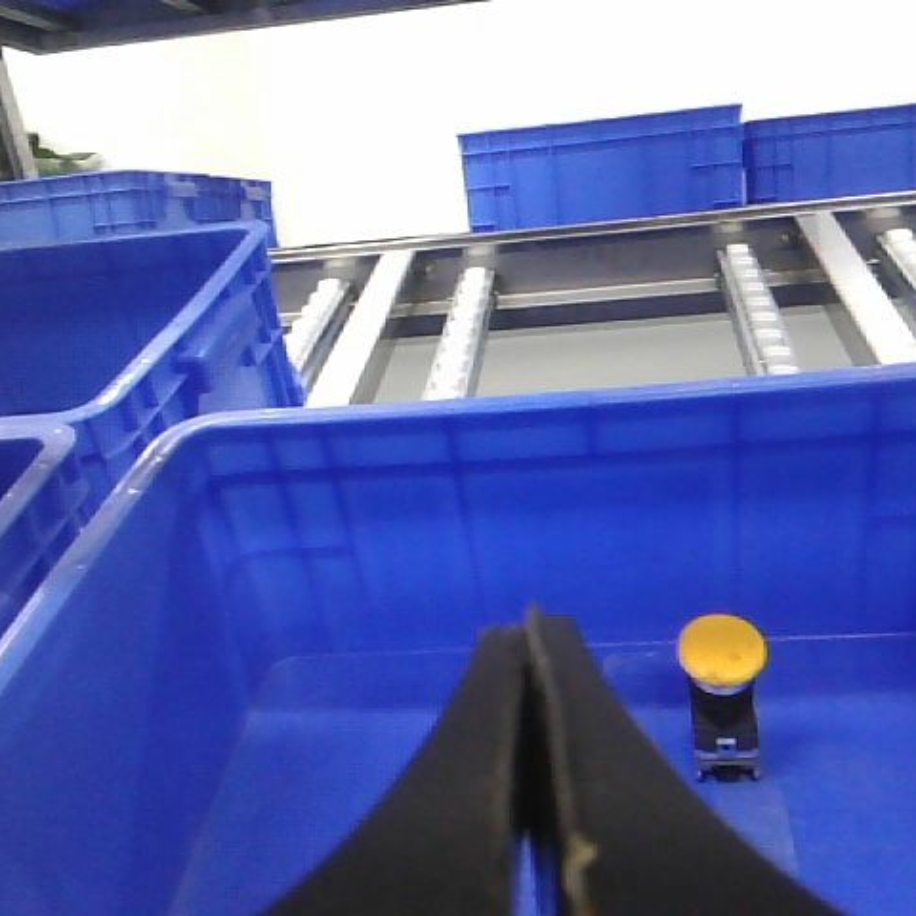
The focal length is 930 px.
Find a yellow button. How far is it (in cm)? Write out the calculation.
Position in the image: (720, 647)
Edge pixels: (678, 650), (766, 650)
Apparent span = 766 - 678 = 88 px
Actual span ≈ 3.8 cm
Depth = focal length × actual span / apparent span = 930 × 3.8 / 88 = 40.2 cm
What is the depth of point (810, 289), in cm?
100.6
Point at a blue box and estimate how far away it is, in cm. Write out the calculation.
Position in the image: (670, 161)
Edge pixels: (465, 185), (741, 155)
Apparent span = √((741 - 465)² + (185 - 155)²) = 278 px
Actual span ≈ 40.2 cm
Depth = focal length × actual span / apparent span = 930 × 40.2 / 278 = 134.5 cm
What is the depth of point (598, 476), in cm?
46.5
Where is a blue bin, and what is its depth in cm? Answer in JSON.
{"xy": [233, 663], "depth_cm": 50.1}
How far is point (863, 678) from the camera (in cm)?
48.3
